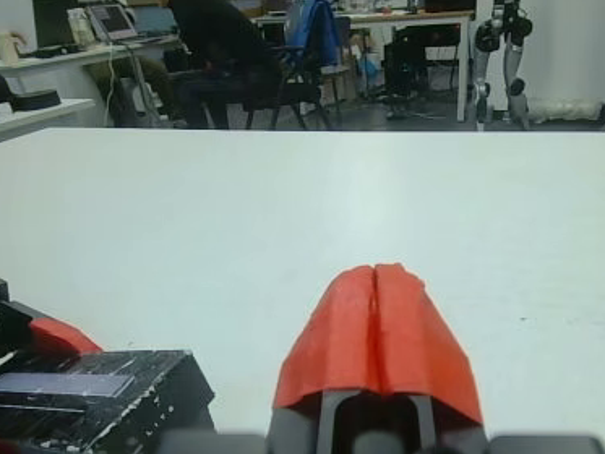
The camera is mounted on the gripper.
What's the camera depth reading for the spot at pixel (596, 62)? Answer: 237 cm
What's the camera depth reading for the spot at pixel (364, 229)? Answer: 39 cm
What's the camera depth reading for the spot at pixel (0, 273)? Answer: 40 cm
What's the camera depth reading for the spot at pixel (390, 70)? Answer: 315 cm
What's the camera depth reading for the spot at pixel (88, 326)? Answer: 31 cm
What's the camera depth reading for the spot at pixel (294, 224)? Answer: 41 cm
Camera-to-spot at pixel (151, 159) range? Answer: 66 cm
